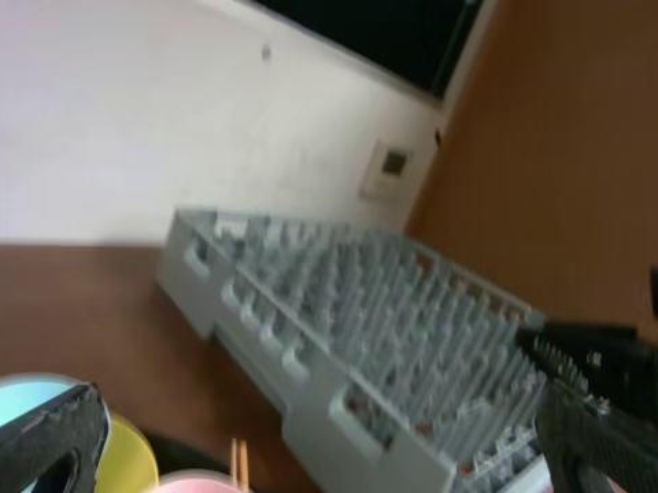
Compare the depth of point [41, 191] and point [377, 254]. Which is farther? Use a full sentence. Given point [41, 191] and point [377, 254], the farther one from the lens is point [377, 254].
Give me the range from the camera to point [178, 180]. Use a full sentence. The camera is separated from point [178, 180] by 69.1 cm.
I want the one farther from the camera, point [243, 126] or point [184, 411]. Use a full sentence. Of point [243, 126] and point [184, 411], the one sitting further away is point [243, 126].
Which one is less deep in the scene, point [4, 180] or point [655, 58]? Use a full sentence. Between point [4, 180] and point [655, 58], the one that comes first in depth is point [4, 180].
